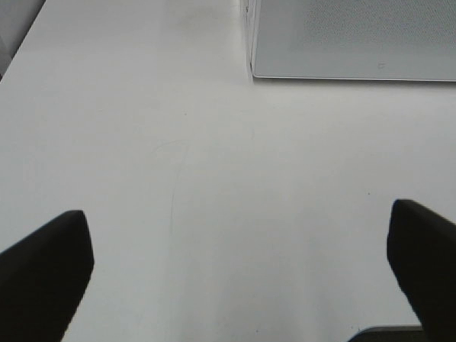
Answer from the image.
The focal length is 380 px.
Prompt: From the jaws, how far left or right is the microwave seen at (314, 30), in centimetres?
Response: In the left-right direction, the microwave is displaced from the claw by 9.8 cm to the right.

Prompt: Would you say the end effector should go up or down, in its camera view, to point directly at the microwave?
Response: In the camera picture, the jaws need to travel toward the microwave by going up.

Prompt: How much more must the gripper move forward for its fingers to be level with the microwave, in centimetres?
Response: To be level with the microwave, the gripper must still advance 39.1 cm.

